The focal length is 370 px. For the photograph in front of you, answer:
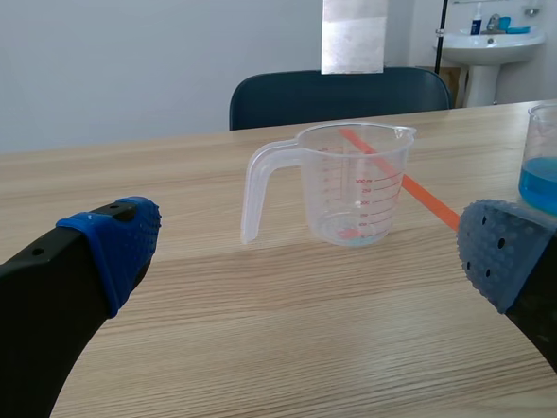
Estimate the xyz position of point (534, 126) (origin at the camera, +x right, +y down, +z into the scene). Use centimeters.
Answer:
(23.5, -7.6, 34.3)

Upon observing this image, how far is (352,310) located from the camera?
0.251m

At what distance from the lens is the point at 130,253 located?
0.096m

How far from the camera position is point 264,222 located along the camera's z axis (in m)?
0.367

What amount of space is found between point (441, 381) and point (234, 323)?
12.7 centimetres

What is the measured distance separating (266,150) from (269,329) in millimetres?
133

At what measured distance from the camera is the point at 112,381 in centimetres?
20.8

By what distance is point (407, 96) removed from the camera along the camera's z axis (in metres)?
0.757

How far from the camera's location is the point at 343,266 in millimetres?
296

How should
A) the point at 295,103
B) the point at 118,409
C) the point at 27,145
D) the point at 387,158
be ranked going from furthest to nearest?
1. the point at 27,145
2. the point at 295,103
3. the point at 387,158
4. the point at 118,409

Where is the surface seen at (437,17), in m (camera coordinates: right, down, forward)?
(0.912, -1.101, 2.164)

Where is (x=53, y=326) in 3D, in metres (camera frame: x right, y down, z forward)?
(-0.045, 0.024, 0.072)

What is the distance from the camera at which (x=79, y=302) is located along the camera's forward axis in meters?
0.080

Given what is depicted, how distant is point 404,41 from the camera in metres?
2.172

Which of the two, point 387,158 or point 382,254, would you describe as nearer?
point 387,158

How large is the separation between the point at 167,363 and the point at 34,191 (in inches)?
14.60

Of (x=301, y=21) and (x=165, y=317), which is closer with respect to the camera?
(x=165, y=317)

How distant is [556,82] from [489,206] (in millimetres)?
2645

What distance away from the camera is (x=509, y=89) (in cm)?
230.4

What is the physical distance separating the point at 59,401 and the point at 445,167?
45.4cm

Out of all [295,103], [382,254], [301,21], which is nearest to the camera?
[382,254]

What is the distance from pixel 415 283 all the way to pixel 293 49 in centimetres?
103.4

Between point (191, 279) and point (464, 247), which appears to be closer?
point (464, 247)
